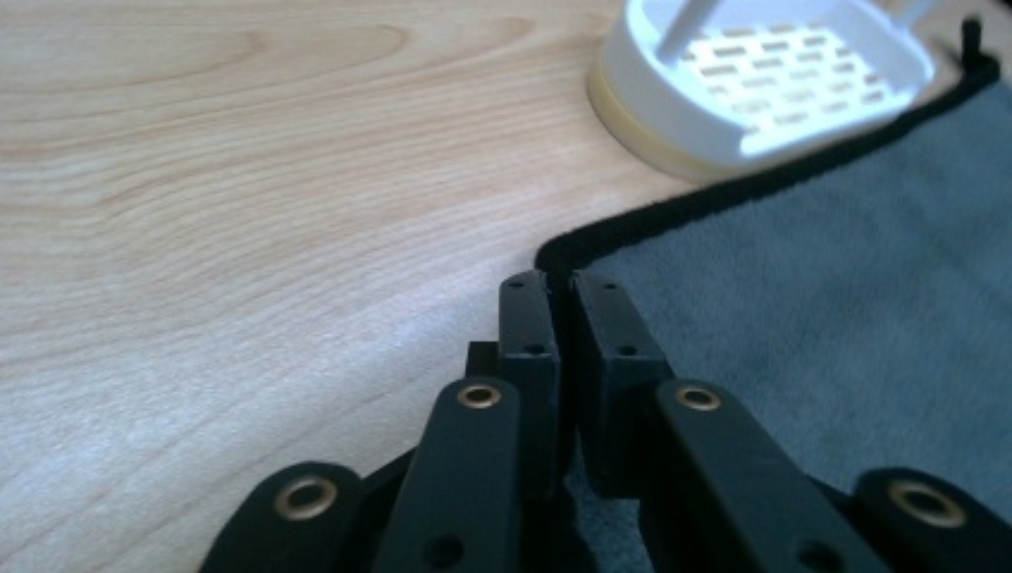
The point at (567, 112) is 0 inches above the table.
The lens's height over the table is 4 inches.
